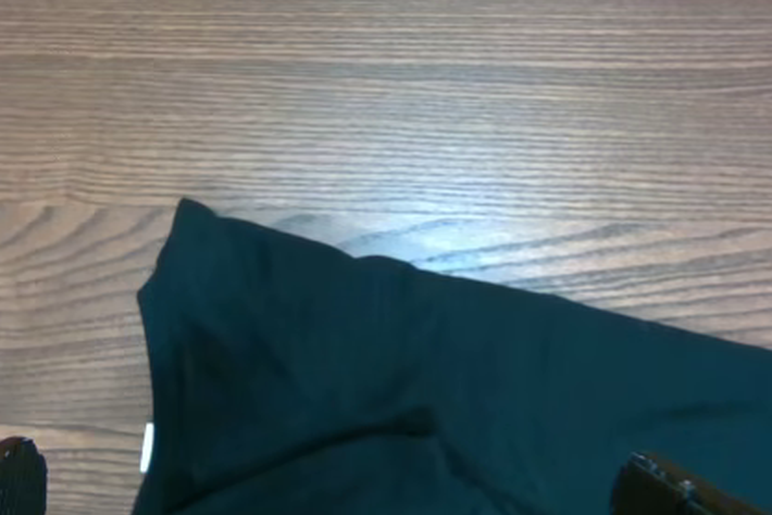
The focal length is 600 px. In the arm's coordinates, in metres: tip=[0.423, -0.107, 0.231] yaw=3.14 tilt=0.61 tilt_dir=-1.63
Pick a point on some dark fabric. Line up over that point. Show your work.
Dark fabric: at (408, 410)
Going straight down, the gripper lands at: (314, 389)
Error right in the picture ≈ 0.051 m
Error up in the picture ≈ -0.011 m
Picture right, in the arm's axes = (cos(yaw), sin(yaw)) = (cos(3.14), sin(3.14)) = (-1.000, 0.002)
Picture up, in the arm's axes = (-sin(yaw), cos(yaw)) = (-0.002, -1.000)
Move = error right * picture right + error up * picture up = 0.051 * (-1.000, 0.002) + (-0.011) * (-0.002, -1.000) = (-0.051, 0.011) m
Target = tip + move = (0.423, -0.107) + (-0.051, 0.011) = (0.372, -0.096) m
Distance to move = sqrt((-0.051)^2 + 0.011^2) = 0.052 m
Lined up before moving (within 0.02 m)? 0.052 >= 0.02, so no
